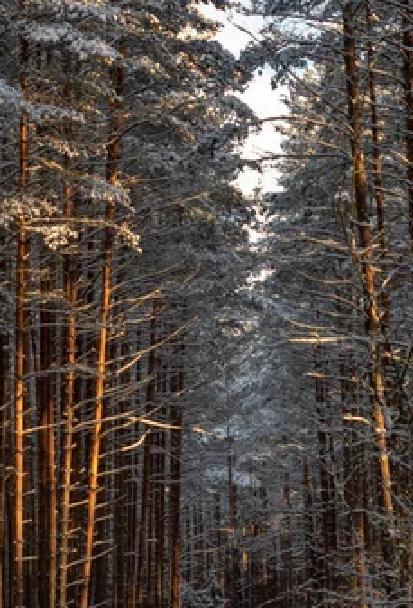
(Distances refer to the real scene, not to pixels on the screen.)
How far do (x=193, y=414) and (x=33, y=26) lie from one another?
1517 cm

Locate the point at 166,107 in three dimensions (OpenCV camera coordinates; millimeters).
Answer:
(-680, -3356, 16177)

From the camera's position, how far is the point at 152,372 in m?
21.0

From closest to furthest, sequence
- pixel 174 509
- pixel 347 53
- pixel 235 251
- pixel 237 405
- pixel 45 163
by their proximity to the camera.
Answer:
pixel 347 53
pixel 45 163
pixel 235 251
pixel 174 509
pixel 237 405

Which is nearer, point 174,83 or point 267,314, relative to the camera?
point 174,83

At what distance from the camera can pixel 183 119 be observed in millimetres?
17387

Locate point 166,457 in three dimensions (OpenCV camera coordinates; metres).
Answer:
(-1.06, 4.09, 25.07)

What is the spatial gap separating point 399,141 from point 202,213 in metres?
3.87

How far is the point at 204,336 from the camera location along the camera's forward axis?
2431 cm

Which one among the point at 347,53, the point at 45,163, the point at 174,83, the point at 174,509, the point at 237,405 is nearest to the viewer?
the point at 347,53

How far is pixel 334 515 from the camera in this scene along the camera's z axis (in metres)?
22.3

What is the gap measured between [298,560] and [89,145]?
27.9m

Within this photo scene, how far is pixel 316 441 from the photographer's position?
83.4ft

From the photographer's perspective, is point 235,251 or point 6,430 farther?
point 235,251

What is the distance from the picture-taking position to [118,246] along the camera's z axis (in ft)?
52.9

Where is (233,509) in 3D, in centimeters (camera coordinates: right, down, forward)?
(104, 792, 3628)

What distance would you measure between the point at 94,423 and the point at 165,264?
246 inches

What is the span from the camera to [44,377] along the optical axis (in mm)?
15422

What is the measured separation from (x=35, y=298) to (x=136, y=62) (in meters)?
4.07

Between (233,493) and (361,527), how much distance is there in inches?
822

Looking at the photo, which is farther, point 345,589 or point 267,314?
point 267,314

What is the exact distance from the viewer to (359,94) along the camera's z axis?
12.8 metres

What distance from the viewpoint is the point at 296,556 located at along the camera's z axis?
3884 centimetres
